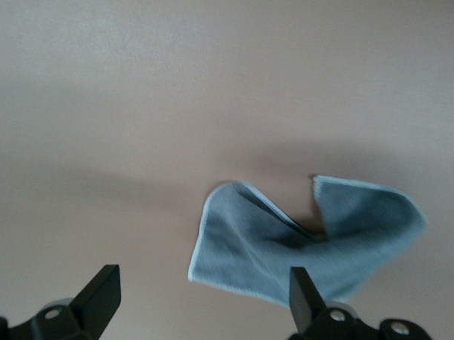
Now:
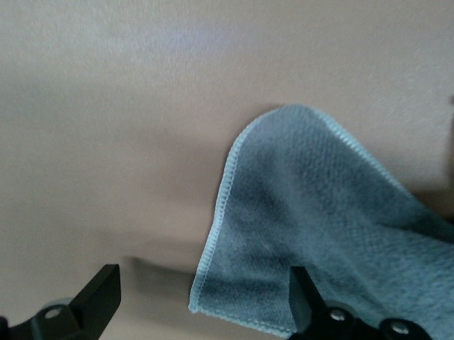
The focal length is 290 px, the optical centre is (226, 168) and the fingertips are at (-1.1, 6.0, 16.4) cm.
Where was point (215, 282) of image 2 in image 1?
[200, 265]
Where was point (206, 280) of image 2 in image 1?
[196, 265]
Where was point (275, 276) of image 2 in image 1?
[230, 261]
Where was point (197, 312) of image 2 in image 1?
[192, 280]
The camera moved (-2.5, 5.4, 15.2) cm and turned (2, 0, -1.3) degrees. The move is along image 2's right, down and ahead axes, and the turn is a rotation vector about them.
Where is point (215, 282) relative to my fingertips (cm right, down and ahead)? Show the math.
Match in image 1: (200, 265)
Lens distortion: small
Corrected for the turn = (200, 265) rotated by (-2, 0, 1.3) degrees = (197, 276)
Shift in x = 197 − 215 = -18 px
Pixels from centre = 197 − 226 = -29 px
Depth = (focal length × move right − pixels from centre × move ahead) / shift = (290 × (-2.5) − (-29) × 15.2) / (-18) = (-725 − (-440.8)) / (-18) = -284.2 / (-18) = 15.8 cm
Right of the camera = (x − centre x) × depth / focal length = (215 − 226) × 15.8 / 290 = -0.6 cm
Down from the camera = (y − centre y) × depth / focal length = (282 − 168) × 15.8 / 290 = 6.2 cm
From the fingertips = (right, down, depth) − fingertips = (-0.6, 6.2, 15.8) − (-1.1, 6.0, 16.4) = (0.5, 0.2, -0.6) cm
Would closing now pinch that exact spot? yes
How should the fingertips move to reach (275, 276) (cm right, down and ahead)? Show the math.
Match in image 1: (230, 261)
Lens distortion: small
Corrected for the turn = (230, 261) rotated by (-2, 0, 1.3) degrees = (228, 272)
Shift in x = 228 − 275 = -47 px
Pixels from centre = 228 − 226 = 2 px
Depth = (focal length × move right − pixels from centre × move ahead) / shift = (290 × (-2.5) − 2 × 15.2) / (-47) = (-725 − 30.4) / (-47) = -755.4 / (-47) = 16.1 cm
Right of the camera = (x − centre x) × depth / focal length = (275 − 226) × 16.1 / 290 = 2.7 cm
Down from the camera = (y − centre y) × depth / focal length = (276 − 168) × 16.1 / 290 = 6.0 cm
From the fingertips = (right, down, depth) − fingertips = (2.7, 6.0, 16.1) − (-1.1, 6.0, 16.4) = (3.8, 0.0, -0.3) cm
Would closing now pinch that exact spot? maybe
